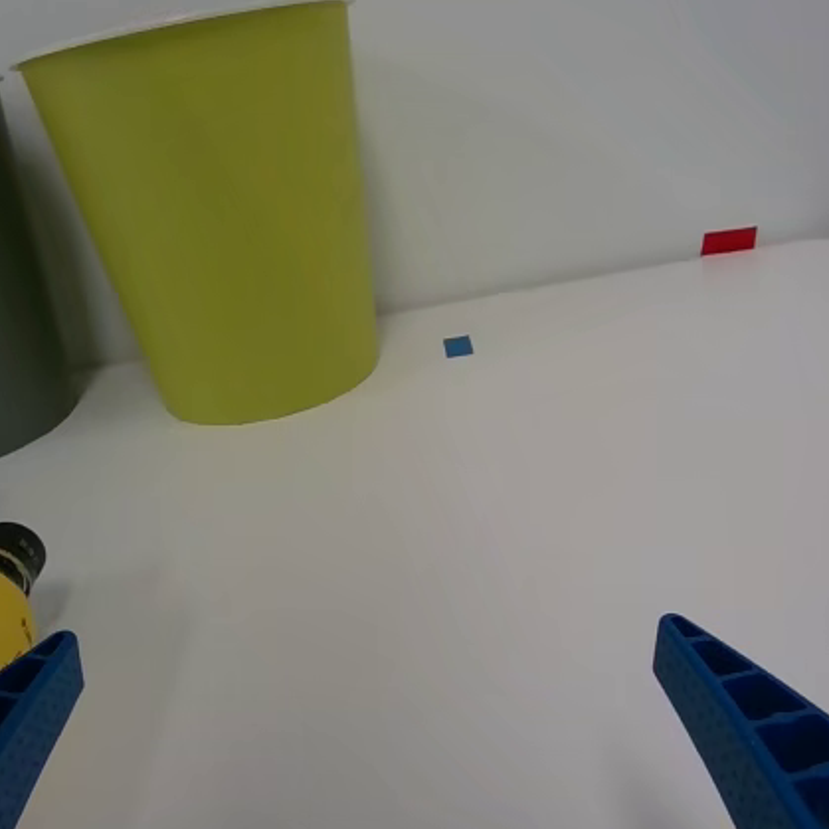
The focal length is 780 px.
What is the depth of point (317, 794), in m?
0.235
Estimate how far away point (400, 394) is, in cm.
49.8
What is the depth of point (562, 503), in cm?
35.4
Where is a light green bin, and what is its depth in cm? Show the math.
Position in the image: (224, 196)
Edges: (180, 22), (246, 421)
Size in the image = √((246 - 180)² + (421 - 22)²) = 404 px
Actual size ≈ 23.0 cm
Distance from the camera = focal length × actual size / size in the image = 780 × 23.0 / 404 = 44.4 cm
